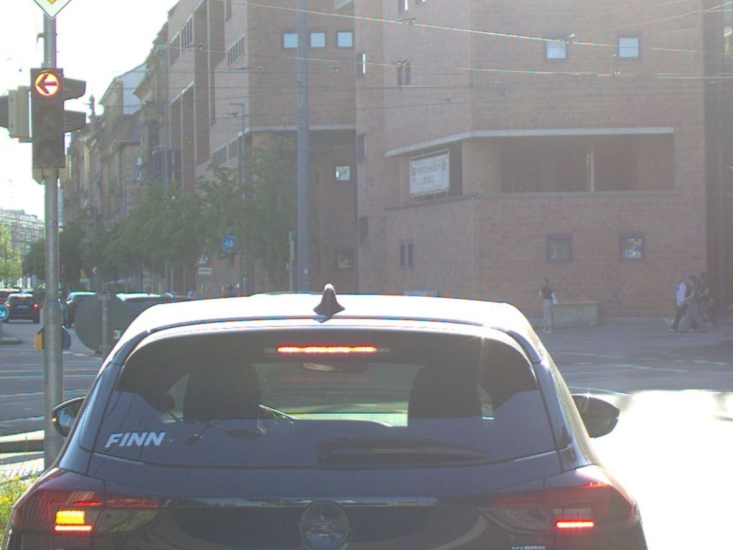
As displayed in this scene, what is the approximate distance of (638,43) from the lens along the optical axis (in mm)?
74368

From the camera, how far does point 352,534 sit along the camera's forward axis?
17.3 ft

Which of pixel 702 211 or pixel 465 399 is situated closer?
pixel 465 399

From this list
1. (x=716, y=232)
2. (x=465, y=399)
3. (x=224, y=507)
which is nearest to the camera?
(x=224, y=507)

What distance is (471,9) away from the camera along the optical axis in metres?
77.2

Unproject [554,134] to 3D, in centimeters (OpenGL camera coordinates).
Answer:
(632, 468, -7527)

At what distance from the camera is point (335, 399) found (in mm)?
5688

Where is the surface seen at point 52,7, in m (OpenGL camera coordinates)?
(-2.57, 2.18, -18.57)

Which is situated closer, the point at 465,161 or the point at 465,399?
the point at 465,399

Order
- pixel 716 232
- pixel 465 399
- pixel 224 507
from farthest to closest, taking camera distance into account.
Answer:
pixel 716 232 > pixel 465 399 > pixel 224 507

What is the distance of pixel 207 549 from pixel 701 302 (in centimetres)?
6282

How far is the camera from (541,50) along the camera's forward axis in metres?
74.5

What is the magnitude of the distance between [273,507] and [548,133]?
229 feet

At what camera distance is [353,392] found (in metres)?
5.68

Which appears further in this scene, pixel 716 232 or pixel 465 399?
pixel 716 232

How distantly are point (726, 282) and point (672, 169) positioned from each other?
8.84m

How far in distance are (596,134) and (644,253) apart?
4.40 metres

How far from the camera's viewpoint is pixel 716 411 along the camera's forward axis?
84.8 ft

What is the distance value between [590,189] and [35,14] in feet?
188

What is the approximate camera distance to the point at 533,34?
74.6 meters

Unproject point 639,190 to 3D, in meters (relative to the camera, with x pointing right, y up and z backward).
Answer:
(9.05, 2.78, -74.30)

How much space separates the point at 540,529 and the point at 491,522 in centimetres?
19

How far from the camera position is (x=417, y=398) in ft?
18.5
